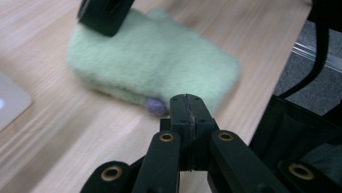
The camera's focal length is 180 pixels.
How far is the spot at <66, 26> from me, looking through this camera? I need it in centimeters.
Close to 15.5 cm.

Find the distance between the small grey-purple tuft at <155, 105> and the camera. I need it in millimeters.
The small grey-purple tuft at <155, 105> sits about 112 mm away.

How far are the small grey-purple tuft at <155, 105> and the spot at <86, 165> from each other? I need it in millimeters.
Approximately 55 mm.

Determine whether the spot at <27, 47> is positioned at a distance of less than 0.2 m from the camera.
yes

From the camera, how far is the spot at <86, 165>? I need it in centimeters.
Maybe 10.5 cm.

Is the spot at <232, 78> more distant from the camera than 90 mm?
yes

